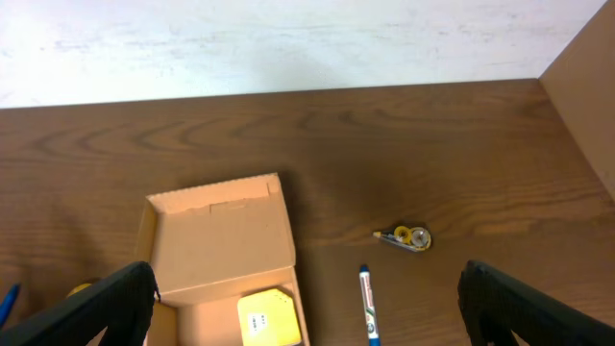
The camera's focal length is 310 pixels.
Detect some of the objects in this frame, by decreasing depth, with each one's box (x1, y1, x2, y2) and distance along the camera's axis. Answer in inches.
cardboard box: [540, 0, 615, 199]; 24.1 in
small metal tool: [373, 225, 432, 252]; 20.3 in
blue pen: [359, 265, 381, 346]; 19.2 in
yellow sticky note pad: [237, 288, 302, 346]; 17.5 in
cardboard box: [136, 174, 309, 346]; 17.1 in

